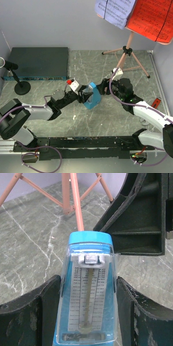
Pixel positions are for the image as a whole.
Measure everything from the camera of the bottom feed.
Question: Not the pixel distance, the real one: how far is point (168, 300) from point (49, 290)?
Answer: 30.1 cm

Question: What distance separates point (64, 212) from point (50, 294)?
Answer: 38.0 cm

Question: Point (15, 309) nearer to the lens than point (49, 290)? Return a boolean.
Answer: true

Question: Estimate the camera's range to point (168, 300).
Answer: 32.0 cm

Question: From where this photo was taken, how far away is point (11, 197)?
Answer: 56.3 cm

Question: Checking: how far is point (64, 212) from my camera right now?
Answer: 44.8 cm

Question: What's the distance from my viewpoint to point (50, 294)?
Answer: 10.5 cm

Question: camera to point (147, 314) distance pls
Answer: 5.9 cm

